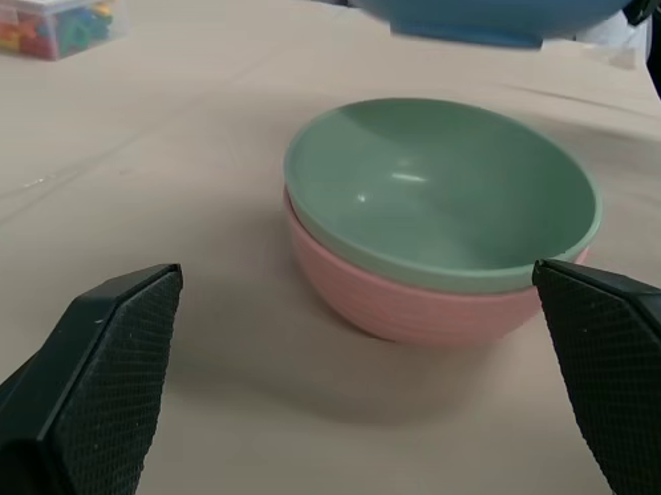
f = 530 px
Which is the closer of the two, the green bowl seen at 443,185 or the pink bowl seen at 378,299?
the pink bowl
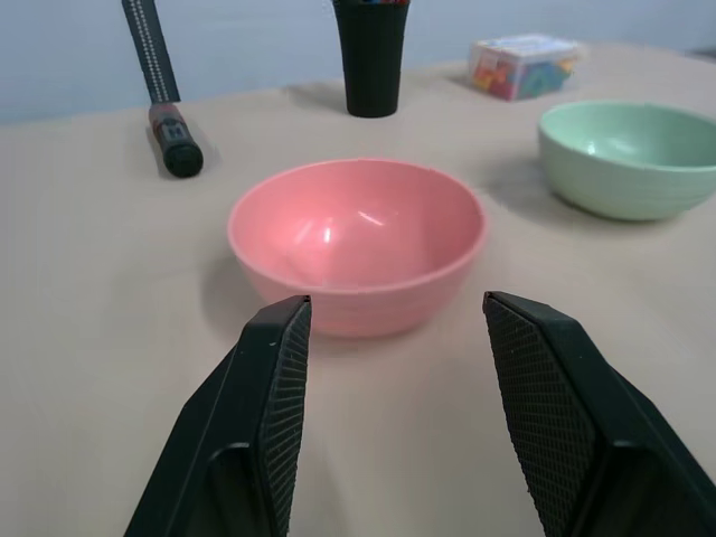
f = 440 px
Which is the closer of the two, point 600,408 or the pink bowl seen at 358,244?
point 600,408
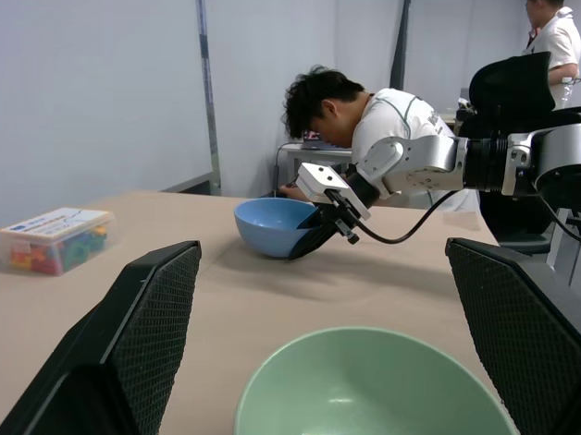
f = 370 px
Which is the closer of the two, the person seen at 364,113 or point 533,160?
point 533,160
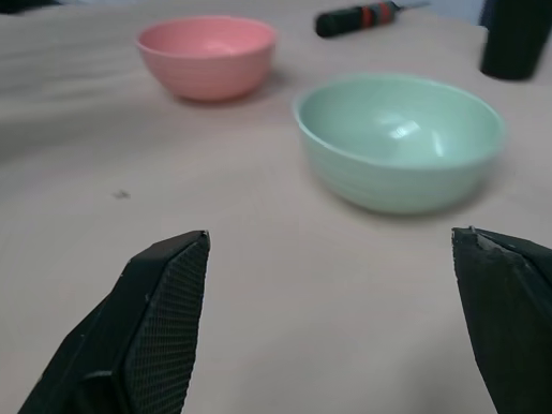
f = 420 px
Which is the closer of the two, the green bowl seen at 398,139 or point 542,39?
the green bowl seen at 398,139
